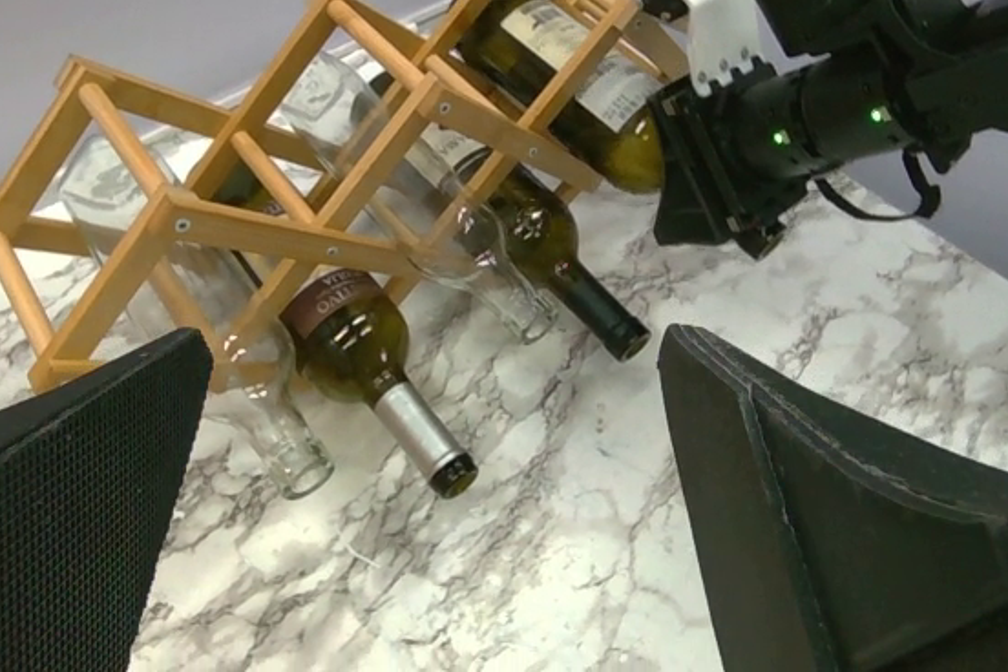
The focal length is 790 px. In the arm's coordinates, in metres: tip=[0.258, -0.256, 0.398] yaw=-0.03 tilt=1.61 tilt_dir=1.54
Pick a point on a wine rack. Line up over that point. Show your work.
Wine rack: at (305, 238)
Where the gripper would land: below the image
Gap right in the image ≈ -0.064 m
Gap up in the image ≈ 0.206 m
Image right, in the arm's axes = (cos(yaw), sin(yaw)) = (cos(-0.03), sin(-0.03)) = (1.000, -0.030)
Image up, in the arm's axes = (-sin(yaw), cos(yaw)) = (0.030, 1.000)
Move = gap right · image right + gap up · image up = -0.064 · (1.000, -0.030) + 0.206 · (0.030, 1.000) = (-0.058, 0.208) m
Target = tip + move = (0.258, -0.256) + (-0.058, 0.208) = (0.200, -0.048) m
Length of the move = √((-0.058)² + 0.208²) = 0.216 m
Already lined up (within 0.02 m)? 0.216 ≥ 0.02, so no
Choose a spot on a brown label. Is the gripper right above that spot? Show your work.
Brown label: at (336, 287)
Where the gripper would land: below the image
Gap right in the image ≈ -0.052 m
Gap up in the image ≈ 0.222 m
Image right, in the arm's axes = (cos(yaw), sin(yaw)) = (cos(-0.03), sin(-0.03)) = (1.000, -0.030)
Image up, in the arm's axes = (-sin(yaw), cos(yaw)) = (0.030, 1.000)
Move = gap right · image right + gap up · image up = -0.052 · (1.000, -0.030) + 0.222 · (0.030, 1.000) = (-0.045, 0.224) m
Target = tip + move = (0.258, -0.256) + (-0.045, 0.224) = (0.213, -0.032) m
Length of the move = √((-0.045)² + 0.224²) = 0.228 m
Lined up (within 0.02 m)? 0.228 ≥ 0.02, so no
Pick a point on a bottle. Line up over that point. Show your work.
Bottle: at (519, 41)
Where the gripper would land: below the image
Gap right in the image ≈ 0.060 m
Gap up in the image ≈ 0.387 m
Image right, in the arm's axes = (cos(yaw), sin(yaw)) = (cos(-0.03), sin(-0.03)) = (1.000, -0.030)
Image up, in the arm's axes = (-sin(yaw), cos(yaw)) = (0.030, 1.000)
Move = gap right · image right + gap up · image up = 0.060 · (1.000, -0.030) + 0.387 · (0.030, 1.000) = (0.072, 0.385) m
Target = tip + move = (0.258, -0.256) + (0.072, 0.385) = (0.330, 0.129) m
Length of the move = √(0.072² + 0.385²) = 0.392 m
Already lined up (within 0.02 m)? 0.392 ≥ 0.02, so no
